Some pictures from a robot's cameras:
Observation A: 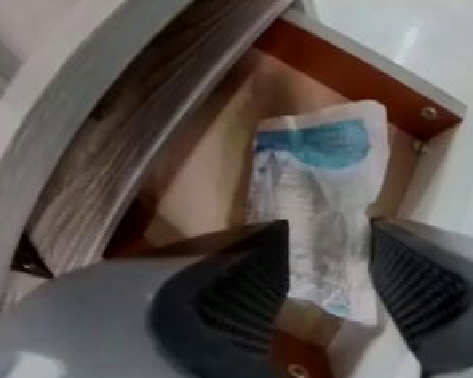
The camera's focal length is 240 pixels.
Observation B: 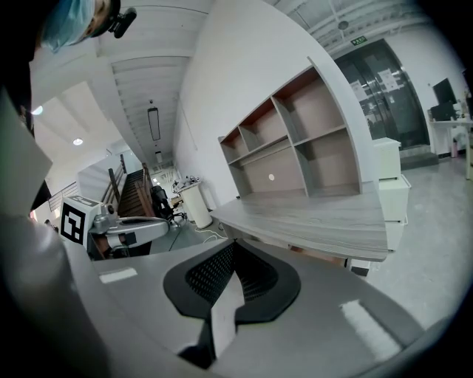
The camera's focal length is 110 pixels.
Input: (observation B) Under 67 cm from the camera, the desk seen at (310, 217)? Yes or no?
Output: yes
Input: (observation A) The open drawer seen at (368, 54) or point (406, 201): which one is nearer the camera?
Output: the open drawer seen at (368, 54)
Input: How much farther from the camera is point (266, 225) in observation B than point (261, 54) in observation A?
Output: 25.8 cm
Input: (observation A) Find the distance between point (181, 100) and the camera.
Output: 11.0 cm
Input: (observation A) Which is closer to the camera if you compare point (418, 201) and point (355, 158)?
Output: point (355, 158)
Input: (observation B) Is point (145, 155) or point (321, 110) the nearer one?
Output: point (321, 110)
